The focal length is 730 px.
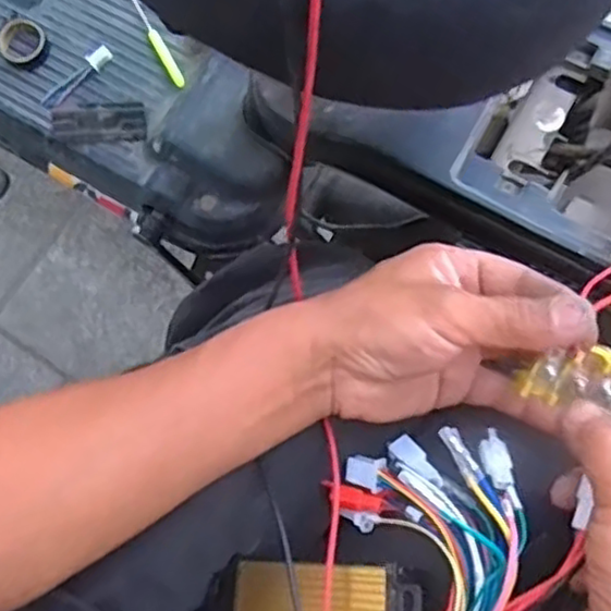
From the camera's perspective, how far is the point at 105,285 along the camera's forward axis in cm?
87.3

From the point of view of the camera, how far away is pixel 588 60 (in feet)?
1.505

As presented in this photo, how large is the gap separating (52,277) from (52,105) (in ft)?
1.026

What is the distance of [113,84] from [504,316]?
42.9 centimetres

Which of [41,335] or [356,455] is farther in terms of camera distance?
[41,335]

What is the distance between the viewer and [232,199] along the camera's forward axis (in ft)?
1.973

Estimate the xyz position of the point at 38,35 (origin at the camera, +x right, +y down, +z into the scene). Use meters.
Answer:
(-0.236, -0.239, 0.615)

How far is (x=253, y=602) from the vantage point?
412 millimetres

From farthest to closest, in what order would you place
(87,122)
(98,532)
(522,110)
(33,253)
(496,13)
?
(33,253) → (87,122) → (522,110) → (98,532) → (496,13)

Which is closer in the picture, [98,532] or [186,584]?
[98,532]

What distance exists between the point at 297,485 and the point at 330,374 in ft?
0.256

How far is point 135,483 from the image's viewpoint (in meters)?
0.350

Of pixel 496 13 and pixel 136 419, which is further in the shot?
pixel 136 419

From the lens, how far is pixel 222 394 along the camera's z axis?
36.2 centimetres

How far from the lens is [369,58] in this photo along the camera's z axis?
293 millimetres

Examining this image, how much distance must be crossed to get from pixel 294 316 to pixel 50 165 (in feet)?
1.236

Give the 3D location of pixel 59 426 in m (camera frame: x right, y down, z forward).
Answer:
(-0.119, 0.059, 0.345)

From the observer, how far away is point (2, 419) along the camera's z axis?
1.137 ft

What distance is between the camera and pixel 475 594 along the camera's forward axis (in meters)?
0.361

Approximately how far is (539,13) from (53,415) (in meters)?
0.276

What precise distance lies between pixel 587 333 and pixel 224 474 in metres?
0.193

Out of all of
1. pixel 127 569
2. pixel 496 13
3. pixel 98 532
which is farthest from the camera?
pixel 127 569

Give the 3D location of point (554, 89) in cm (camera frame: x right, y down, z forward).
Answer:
(15.2, -13.3, 46.1)
